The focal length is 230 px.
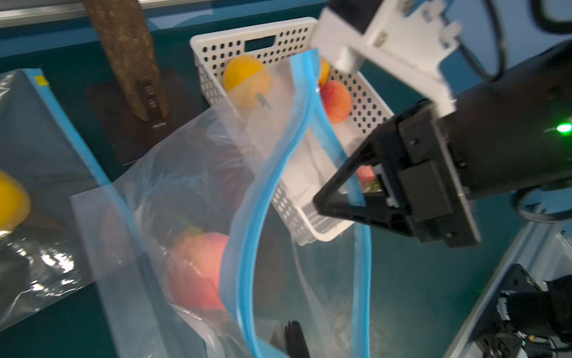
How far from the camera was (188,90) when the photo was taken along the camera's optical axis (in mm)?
389

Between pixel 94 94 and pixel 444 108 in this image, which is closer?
pixel 444 108

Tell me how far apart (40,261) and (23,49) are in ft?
0.978

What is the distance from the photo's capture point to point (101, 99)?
0.338 meters

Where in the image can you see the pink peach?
(198, 271)

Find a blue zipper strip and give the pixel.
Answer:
(247, 244)

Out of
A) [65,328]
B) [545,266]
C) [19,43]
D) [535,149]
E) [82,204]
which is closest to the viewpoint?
[535,149]

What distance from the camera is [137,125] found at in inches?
13.23

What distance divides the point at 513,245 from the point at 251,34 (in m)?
0.635

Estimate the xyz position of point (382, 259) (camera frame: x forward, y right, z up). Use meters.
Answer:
(0.361, 0.158, -0.125)

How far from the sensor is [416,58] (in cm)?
11.8

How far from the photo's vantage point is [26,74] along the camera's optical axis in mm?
312

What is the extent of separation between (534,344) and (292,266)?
42.2 cm

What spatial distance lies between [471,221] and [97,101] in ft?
1.465

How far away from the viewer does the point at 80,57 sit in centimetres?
36.5

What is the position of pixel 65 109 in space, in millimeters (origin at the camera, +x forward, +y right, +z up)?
(323, -306, 89)

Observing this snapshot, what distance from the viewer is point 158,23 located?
0.430 metres

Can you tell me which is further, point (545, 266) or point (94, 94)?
point (545, 266)

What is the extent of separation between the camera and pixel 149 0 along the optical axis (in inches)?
15.36
